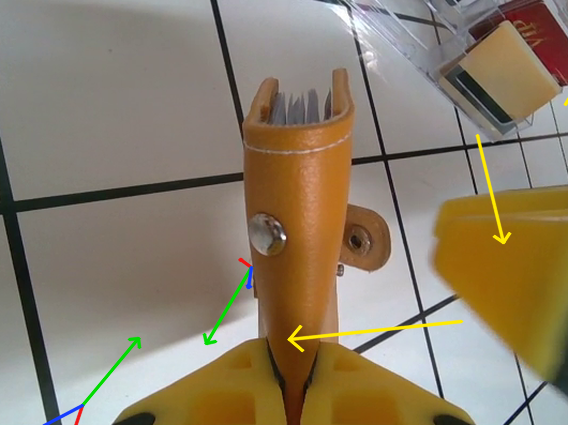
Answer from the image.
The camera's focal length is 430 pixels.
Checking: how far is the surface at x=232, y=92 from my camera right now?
7.9in or so.
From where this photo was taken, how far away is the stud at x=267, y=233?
Its depth is about 2.4in.
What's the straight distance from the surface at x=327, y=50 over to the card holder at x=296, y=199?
They're about 8.3in apart.
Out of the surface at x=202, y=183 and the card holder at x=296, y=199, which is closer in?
Closer: the card holder at x=296, y=199
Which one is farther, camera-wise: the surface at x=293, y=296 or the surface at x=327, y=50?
Farther: the surface at x=327, y=50
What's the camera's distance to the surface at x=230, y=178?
Estimated at 7.6in.
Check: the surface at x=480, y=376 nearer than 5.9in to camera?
No.
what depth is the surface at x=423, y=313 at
The surface at x=423, y=313 sits about 10.3in away.
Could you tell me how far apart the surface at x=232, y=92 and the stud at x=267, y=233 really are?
The distance is about 6.1in.
